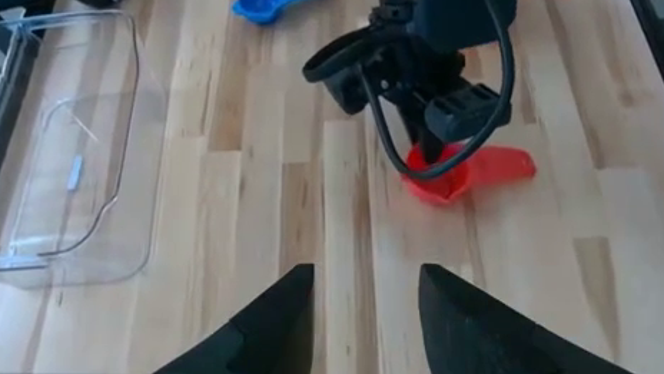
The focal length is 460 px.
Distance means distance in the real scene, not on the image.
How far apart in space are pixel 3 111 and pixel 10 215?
13.4cm

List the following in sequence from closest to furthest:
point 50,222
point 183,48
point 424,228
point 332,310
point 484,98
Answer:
point 484,98, point 332,310, point 424,228, point 50,222, point 183,48

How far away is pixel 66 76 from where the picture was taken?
56.9cm

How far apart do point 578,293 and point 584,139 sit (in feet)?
0.529

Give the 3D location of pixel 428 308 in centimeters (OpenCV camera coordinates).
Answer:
(2.1, 2.6, 9.9)

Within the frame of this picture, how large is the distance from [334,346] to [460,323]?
337 mm

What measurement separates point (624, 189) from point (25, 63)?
27.18 inches

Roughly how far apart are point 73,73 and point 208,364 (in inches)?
24.16

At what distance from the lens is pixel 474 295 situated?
8.6 cm

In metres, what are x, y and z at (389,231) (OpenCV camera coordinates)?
(0.055, 0.043, 0.441)

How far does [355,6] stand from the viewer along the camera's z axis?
584 mm

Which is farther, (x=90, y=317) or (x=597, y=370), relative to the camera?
(x=90, y=317)

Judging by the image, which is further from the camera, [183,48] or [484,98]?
[183,48]

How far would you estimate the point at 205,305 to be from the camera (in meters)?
0.423

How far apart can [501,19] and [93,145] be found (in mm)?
442

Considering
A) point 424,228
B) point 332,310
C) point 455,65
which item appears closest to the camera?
point 455,65

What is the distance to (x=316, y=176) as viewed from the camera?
1.561 feet

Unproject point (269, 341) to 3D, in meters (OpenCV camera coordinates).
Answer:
(-0.009, 0.022, 0.066)

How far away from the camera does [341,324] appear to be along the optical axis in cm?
40.4

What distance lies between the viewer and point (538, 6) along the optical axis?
0.558m

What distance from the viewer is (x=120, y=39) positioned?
0.591m

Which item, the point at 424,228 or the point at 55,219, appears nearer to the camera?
the point at 424,228

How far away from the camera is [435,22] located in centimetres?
27.6
